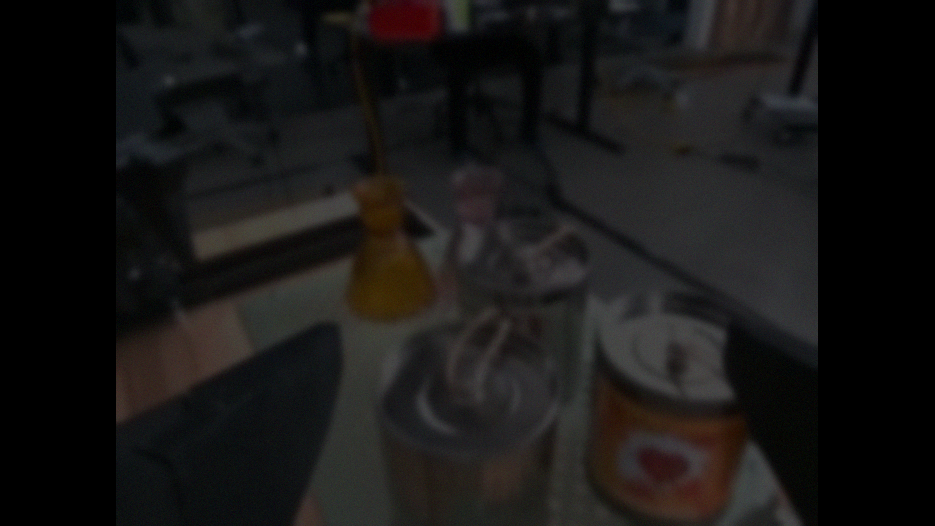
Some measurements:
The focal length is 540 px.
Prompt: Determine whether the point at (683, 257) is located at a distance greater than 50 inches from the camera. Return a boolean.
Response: True

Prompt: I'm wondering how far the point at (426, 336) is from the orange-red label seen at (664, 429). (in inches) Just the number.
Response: 4.2

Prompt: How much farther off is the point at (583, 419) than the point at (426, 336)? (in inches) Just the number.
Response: 2.7

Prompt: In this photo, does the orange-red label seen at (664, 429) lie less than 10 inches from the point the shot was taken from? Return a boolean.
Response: True

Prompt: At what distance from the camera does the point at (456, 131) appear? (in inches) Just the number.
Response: 120.1

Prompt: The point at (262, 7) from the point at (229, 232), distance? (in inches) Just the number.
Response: 131.5

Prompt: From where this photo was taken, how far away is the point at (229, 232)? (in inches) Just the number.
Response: 31.2

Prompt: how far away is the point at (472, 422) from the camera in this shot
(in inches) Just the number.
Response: 8.1

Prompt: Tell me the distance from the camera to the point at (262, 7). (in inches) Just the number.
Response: 138.9

